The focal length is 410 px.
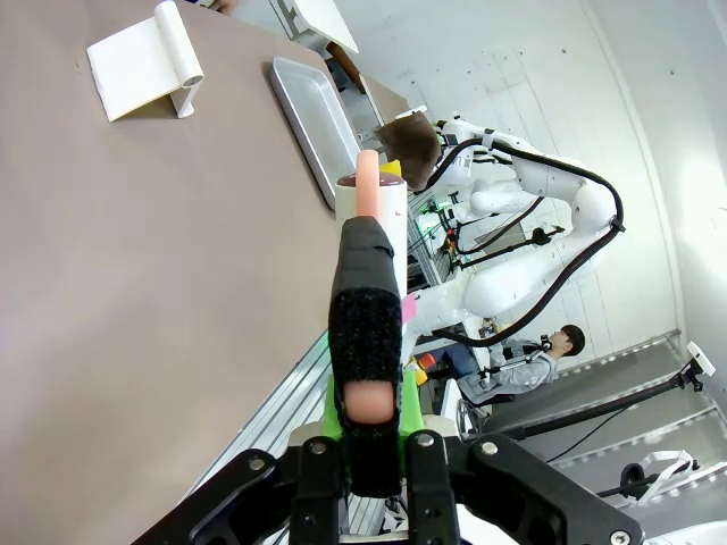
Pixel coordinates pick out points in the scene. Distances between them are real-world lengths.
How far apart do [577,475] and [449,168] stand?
3.031 m

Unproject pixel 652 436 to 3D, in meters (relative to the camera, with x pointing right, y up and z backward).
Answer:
(2.339, -1.188, -2.720)

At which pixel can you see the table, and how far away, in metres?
(138, 296), 0.339 metres

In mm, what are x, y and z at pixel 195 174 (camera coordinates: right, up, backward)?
(-216, 147, -459)

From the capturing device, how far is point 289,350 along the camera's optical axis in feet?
1.770

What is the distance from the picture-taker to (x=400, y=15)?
3.442 meters

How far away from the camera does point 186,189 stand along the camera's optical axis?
438 millimetres

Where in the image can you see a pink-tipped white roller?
[375,210]

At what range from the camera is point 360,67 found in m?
3.836

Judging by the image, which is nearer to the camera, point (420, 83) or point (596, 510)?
point (596, 510)

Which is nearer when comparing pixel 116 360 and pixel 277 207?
pixel 116 360

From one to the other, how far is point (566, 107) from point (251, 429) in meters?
3.997

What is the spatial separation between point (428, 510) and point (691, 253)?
391.3 cm

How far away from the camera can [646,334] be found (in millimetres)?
3863

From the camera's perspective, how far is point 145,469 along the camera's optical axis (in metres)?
0.289

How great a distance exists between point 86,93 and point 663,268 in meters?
4.599

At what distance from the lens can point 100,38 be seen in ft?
1.103

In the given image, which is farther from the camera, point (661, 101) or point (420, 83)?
point (420, 83)

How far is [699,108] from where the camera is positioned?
1894 millimetres
